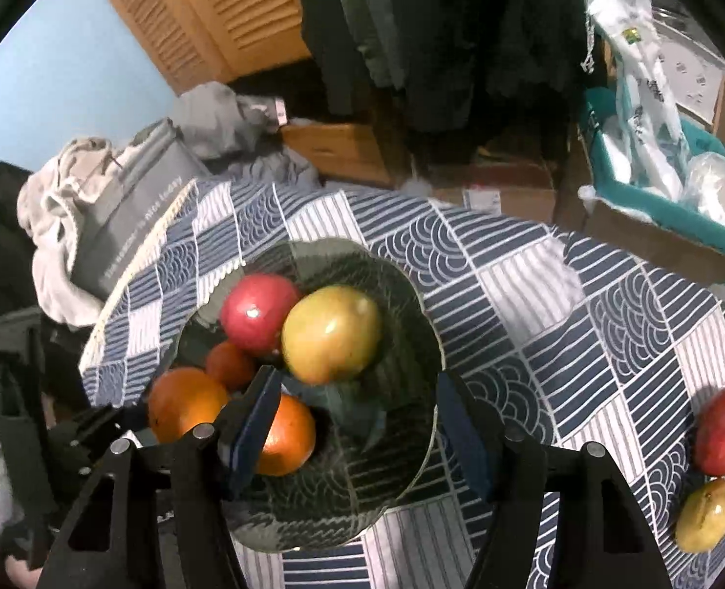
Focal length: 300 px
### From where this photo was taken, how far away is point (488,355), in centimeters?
roughly 18.8 cm

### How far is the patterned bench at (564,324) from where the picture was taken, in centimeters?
roughly 17.3 cm

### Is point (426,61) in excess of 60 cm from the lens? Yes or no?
no

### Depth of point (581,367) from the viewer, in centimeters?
roughly 15.8 cm

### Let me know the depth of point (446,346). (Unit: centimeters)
roughly 20.7 cm

